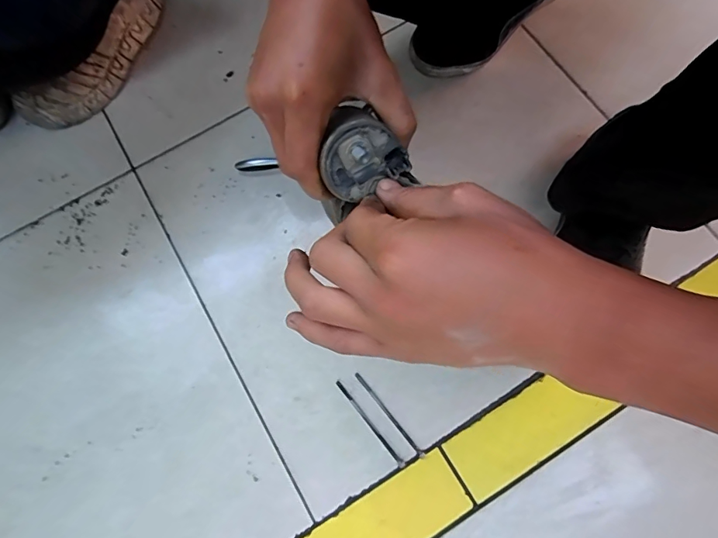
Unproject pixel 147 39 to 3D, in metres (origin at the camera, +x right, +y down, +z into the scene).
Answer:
(-0.319, -0.347, 0.668)

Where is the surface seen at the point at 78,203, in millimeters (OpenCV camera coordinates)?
(-386, -90, 611)

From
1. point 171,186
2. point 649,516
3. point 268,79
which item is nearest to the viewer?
point 268,79

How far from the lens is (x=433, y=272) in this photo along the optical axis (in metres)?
0.189

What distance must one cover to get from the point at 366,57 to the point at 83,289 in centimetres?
50.3

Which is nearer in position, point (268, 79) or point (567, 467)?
point (268, 79)

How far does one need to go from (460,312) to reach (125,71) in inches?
26.72

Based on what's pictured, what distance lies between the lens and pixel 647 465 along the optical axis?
0.500 meters

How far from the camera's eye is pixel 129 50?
65.1cm

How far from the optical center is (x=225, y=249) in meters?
0.597

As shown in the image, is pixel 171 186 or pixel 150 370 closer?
pixel 150 370

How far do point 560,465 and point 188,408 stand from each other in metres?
0.439

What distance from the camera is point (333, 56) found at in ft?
0.851

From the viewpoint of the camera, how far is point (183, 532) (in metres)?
0.496

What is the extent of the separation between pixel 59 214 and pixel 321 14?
526mm

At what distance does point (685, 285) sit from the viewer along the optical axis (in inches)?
21.39

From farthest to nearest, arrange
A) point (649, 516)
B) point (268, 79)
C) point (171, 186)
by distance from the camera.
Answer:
point (171, 186)
point (649, 516)
point (268, 79)

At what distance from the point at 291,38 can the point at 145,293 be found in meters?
0.432

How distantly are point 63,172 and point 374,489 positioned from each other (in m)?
0.590

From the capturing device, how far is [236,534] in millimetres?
495

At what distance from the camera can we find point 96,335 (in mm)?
561

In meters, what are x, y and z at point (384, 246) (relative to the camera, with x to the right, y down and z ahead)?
(0.011, -0.010, 0.197)
